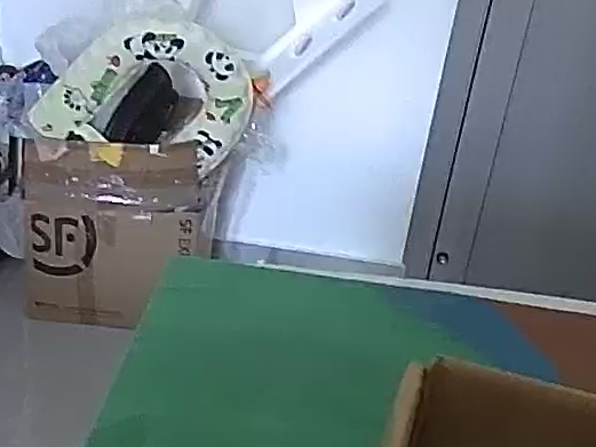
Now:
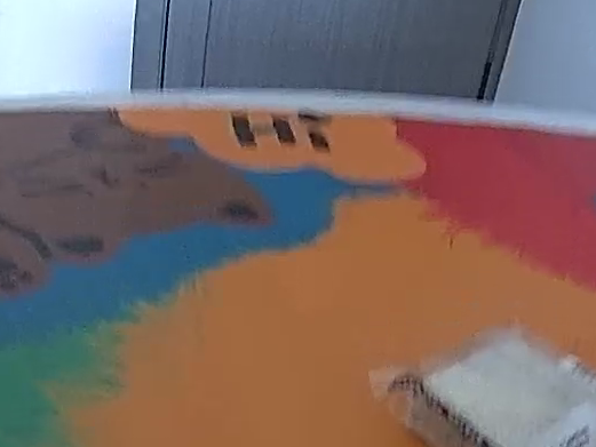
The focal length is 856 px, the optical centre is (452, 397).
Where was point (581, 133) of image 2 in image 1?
out of view
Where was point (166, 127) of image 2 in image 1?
out of view
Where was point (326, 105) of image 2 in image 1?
out of view
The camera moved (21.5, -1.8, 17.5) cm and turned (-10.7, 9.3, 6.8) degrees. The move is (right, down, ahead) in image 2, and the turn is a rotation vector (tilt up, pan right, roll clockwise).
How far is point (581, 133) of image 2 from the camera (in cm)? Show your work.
In image 1: out of view, so can't triangulate
Depth ~ 51.2 cm
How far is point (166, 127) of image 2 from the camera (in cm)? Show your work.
In image 1: out of view, so can't triangulate
Depth ~ 40.8 cm
